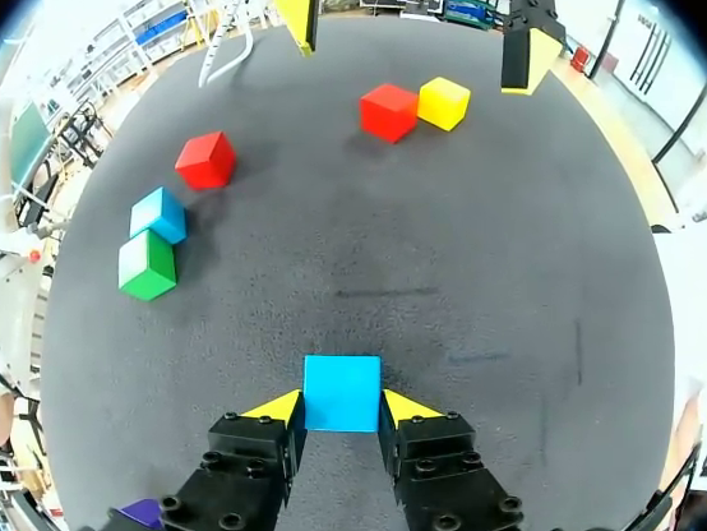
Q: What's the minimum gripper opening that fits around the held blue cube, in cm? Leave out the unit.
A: 2.9
